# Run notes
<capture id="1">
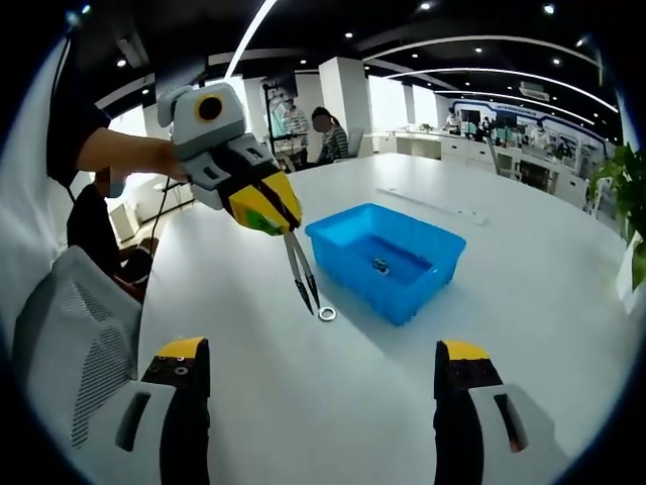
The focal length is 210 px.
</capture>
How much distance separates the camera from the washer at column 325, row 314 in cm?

21.3 centimeters.

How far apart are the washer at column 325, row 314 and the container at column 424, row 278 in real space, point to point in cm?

10.5 centimeters.

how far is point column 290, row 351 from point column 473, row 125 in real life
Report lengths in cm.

561.5 centimeters.

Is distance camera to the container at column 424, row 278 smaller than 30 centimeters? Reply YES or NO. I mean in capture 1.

YES.

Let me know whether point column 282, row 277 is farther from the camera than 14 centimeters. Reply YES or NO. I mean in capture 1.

YES.

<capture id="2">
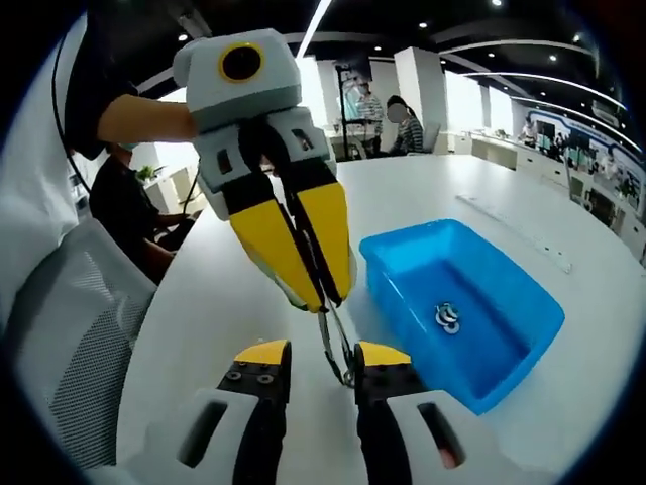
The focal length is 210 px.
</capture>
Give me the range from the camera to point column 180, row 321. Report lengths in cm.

19.0 centimeters.

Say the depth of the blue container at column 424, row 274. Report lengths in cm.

21.2 centimeters.

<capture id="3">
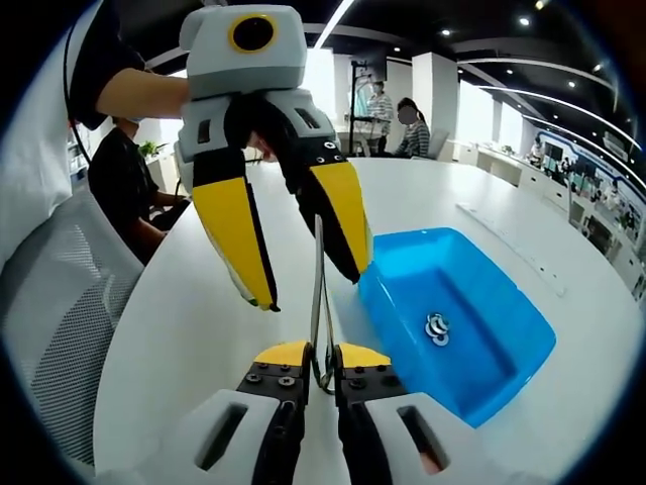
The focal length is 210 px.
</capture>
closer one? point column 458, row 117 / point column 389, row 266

Point column 389, row 266.

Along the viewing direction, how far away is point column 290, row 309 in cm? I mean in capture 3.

18.6 centimeters.

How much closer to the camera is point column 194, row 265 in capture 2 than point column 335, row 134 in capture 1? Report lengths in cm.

178.9 centimeters.

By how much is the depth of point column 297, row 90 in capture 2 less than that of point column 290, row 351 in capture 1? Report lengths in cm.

6.2 centimeters.

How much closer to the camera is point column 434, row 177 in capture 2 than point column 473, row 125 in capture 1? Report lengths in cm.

295.7 centimeters.

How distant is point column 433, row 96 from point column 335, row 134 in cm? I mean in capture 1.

539.9 centimeters.

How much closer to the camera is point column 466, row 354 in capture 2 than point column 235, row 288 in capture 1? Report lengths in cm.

13.6 centimeters.

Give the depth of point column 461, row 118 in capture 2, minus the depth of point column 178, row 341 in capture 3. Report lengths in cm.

342.1 centimeters.

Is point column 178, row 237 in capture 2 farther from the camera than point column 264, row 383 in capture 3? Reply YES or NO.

YES.

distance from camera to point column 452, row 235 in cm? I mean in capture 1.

21.5 centimeters.

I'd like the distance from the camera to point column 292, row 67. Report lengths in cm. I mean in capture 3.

9.8 centimeters.

